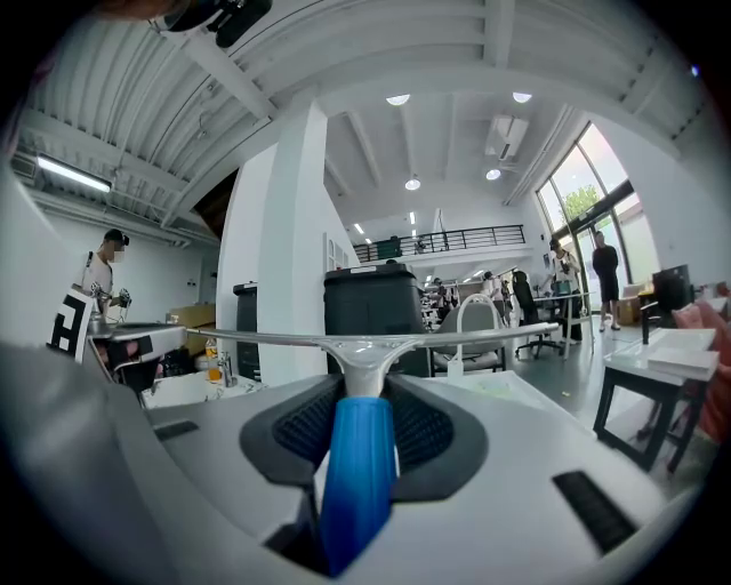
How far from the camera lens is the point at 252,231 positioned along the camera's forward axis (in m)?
1.381

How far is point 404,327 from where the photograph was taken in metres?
0.812

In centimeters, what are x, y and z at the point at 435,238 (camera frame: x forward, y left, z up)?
(599.2, -262.3, 192.7)

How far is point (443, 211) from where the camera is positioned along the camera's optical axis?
18.913ft

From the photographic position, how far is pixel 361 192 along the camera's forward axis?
6.178 m

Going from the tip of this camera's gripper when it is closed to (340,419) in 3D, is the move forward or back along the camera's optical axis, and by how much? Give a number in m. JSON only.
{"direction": "back", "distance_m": 0.027}

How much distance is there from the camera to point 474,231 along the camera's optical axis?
5458 millimetres

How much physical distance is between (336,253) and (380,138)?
4.263 m

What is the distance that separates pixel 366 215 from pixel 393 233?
128.4cm

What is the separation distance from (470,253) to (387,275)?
19.669 ft

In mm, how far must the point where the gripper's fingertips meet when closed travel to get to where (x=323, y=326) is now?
755

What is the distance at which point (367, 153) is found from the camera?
4.592 meters

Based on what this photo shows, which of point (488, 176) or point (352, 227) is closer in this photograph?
point (488, 176)

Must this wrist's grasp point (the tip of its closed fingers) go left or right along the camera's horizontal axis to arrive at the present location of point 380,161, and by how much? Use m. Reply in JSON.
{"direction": "right", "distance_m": 0.535}

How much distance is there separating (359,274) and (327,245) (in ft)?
5.065

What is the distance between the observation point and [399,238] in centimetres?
643.2

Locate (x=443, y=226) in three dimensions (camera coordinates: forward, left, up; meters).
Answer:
(5.843, -2.909, 2.343)

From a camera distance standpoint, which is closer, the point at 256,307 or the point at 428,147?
the point at 256,307

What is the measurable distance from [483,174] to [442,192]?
1665 millimetres

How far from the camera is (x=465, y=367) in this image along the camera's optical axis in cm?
90.0

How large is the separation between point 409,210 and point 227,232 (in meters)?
5.996

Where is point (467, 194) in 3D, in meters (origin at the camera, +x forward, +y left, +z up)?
(5.228, -3.710, 3.447)

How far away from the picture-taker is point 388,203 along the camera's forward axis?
6021 mm

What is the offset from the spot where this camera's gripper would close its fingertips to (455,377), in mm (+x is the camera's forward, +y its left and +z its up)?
(422, -324, -255)

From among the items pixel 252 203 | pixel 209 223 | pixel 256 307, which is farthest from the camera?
pixel 209 223

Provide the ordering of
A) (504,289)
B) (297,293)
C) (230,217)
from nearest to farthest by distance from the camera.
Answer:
(297,293) < (230,217) < (504,289)
